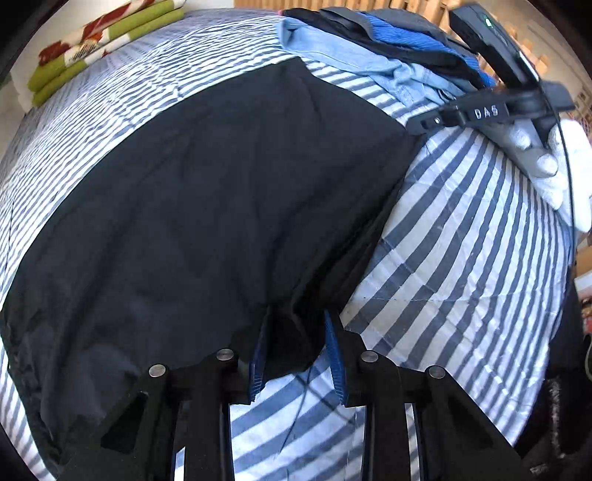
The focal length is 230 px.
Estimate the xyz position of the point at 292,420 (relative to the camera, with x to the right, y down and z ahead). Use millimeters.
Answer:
(-2, 100, 109)

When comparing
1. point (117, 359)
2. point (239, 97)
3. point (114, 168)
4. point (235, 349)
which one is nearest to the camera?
point (235, 349)

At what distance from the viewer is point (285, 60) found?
0.239m

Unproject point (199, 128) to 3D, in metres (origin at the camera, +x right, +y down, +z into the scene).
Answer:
(-0.089, -0.114, 0.174)

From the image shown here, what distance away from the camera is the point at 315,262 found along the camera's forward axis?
0.461 feet

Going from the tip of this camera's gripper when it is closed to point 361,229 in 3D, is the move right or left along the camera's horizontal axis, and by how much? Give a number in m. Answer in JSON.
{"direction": "right", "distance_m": 0.045}

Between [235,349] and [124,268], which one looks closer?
[235,349]

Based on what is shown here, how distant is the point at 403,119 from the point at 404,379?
0.853ft

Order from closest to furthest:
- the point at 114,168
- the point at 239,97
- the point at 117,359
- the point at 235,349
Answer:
the point at 235,349
the point at 117,359
the point at 114,168
the point at 239,97

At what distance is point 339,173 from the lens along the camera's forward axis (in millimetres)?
167

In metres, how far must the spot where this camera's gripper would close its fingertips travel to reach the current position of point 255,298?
0.025

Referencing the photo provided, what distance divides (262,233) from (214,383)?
0.326 ft

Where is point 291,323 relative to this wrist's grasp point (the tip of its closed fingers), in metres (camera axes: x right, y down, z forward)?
(-0.003, 0.005, -0.005)

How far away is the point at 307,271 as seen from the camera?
0.138m

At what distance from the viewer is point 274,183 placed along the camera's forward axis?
0.521 ft

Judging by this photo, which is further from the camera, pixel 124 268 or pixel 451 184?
pixel 451 184

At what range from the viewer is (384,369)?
6.8cm

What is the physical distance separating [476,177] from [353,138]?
16.3 cm

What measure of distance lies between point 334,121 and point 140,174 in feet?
0.598

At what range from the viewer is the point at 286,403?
11.3cm

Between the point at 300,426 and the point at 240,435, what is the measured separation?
3.7cm

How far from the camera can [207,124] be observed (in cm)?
17.6

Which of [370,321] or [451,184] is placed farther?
[451,184]

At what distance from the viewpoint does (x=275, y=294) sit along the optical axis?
0.439 feet

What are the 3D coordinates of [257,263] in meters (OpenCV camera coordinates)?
(-0.024, 0.007, 0.138)

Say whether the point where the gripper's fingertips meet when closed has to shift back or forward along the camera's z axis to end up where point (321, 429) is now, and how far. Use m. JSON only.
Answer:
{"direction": "back", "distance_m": 0.023}

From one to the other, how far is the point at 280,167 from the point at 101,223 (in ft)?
0.509
